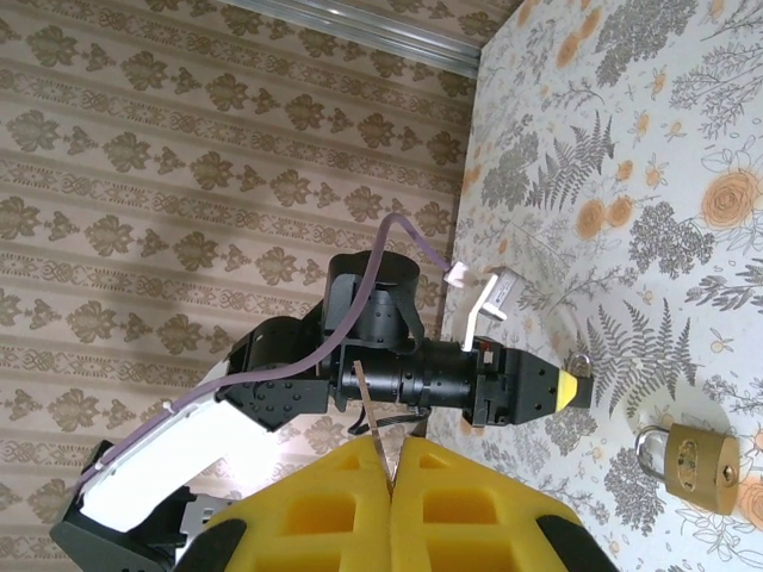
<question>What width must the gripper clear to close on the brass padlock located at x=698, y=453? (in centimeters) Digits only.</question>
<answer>4.9</answer>
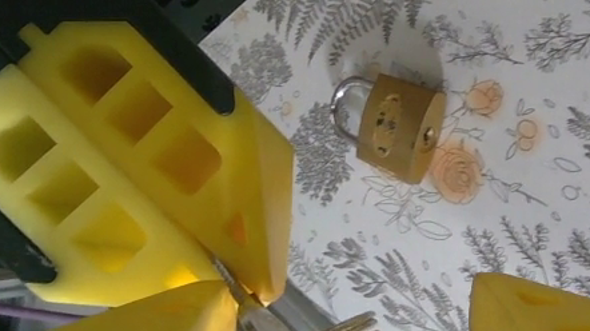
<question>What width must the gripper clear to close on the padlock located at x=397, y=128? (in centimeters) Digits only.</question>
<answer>4.6</answer>
